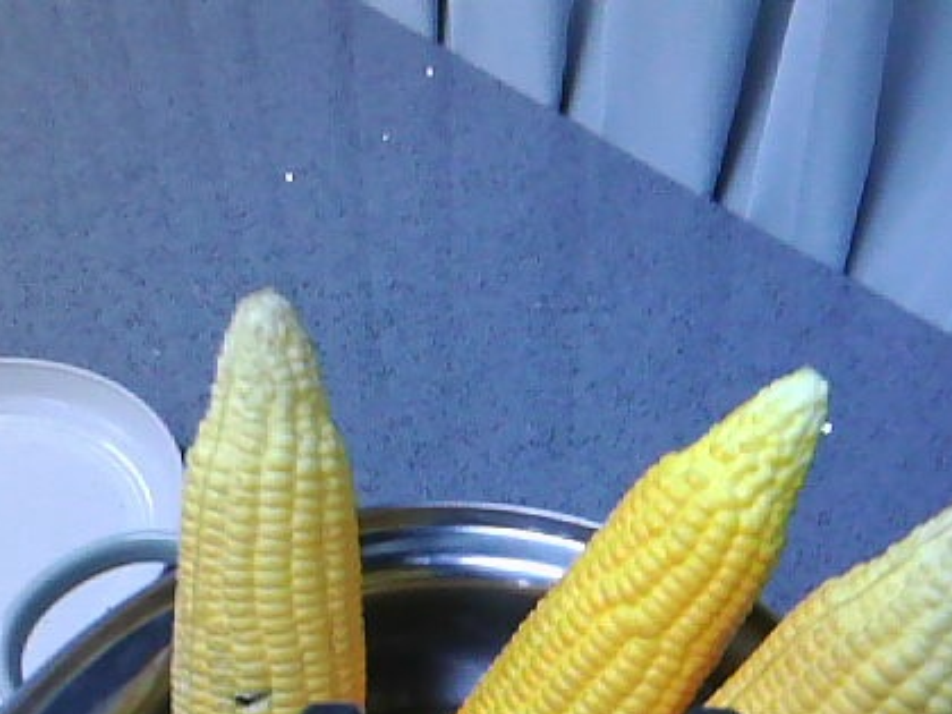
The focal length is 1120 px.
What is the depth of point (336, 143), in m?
0.698
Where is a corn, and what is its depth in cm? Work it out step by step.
Pixel: (266, 610)
Edges: (180, 563), (359, 563)
Apparent size = 359 - 180 = 179 px
Real size ~ 4.3 cm
Depth = focal length * real size / apparent size = 1120 * 4.3 / 179 = 26.9 cm
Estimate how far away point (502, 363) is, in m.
0.568
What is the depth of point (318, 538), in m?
0.262
